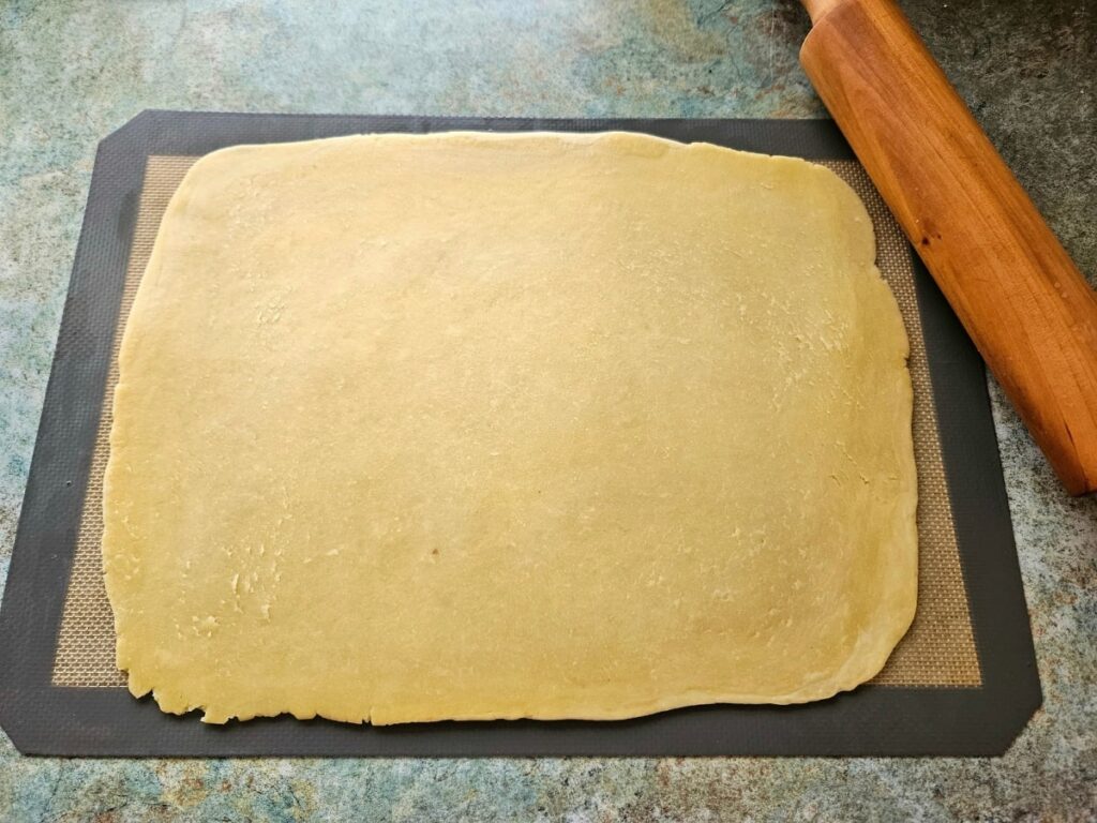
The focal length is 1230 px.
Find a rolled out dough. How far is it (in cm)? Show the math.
Location: (509, 435)
Opposite edges: (115, 446), (910, 418)
Size in the image = sqrt((910 - 115)**2 + (446 - 418)**2) = 795 px
Real size ~ 35.2 cm
Depth = focal length * real size / size in the image = 1230 * 35.2 / 795 = 54.5 cm
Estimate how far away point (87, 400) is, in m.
0.564
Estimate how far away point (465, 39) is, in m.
0.646
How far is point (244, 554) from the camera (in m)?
0.527
